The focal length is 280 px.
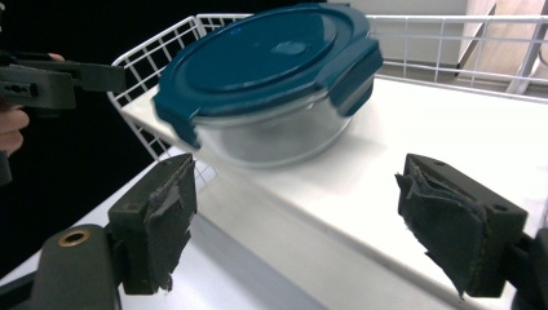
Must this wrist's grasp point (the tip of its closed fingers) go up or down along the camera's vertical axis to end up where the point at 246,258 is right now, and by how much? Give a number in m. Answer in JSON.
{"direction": "down", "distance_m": 0.136}

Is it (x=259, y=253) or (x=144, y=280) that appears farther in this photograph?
(x=259, y=253)

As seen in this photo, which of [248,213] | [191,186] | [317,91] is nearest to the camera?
[191,186]

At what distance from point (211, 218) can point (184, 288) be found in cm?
10.1

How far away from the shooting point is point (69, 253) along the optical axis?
5.7 cm

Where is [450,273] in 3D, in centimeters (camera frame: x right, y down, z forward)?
(4.8, 3.2, 7.6)

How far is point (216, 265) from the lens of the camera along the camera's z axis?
387mm

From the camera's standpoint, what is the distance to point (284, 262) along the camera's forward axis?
34.8cm

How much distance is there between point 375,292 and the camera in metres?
0.298

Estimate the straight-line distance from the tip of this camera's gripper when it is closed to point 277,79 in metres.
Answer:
0.082

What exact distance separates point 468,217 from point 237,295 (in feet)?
1.111

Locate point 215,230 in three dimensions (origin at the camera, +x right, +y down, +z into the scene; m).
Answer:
(-0.089, 0.116, 0.429)

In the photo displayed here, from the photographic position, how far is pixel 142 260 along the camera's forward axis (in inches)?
2.66

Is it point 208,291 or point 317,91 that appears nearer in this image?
point 317,91

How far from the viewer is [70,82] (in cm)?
18.1

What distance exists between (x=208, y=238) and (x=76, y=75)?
27.3 centimetres

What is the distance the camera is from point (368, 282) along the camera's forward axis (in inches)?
12.10

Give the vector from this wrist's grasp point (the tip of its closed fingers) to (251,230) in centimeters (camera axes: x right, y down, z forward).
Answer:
(-4.0, 10.0, 28.2)

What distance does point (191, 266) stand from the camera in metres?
0.395

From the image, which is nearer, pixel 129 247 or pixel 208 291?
pixel 129 247

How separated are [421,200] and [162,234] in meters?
0.074

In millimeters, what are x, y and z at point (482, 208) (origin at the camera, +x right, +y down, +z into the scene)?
(48, 12, 64)

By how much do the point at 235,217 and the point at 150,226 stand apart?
0.359 meters

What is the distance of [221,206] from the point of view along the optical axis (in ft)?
1.445

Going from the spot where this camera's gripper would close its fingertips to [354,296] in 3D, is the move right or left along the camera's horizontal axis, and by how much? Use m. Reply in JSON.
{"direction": "right", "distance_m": 0.079}

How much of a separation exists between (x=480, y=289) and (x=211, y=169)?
18.49 inches

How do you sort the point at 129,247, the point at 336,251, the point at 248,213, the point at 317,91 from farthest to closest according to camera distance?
the point at 248,213 > the point at 336,251 > the point at 317,91 > the point at 129,247
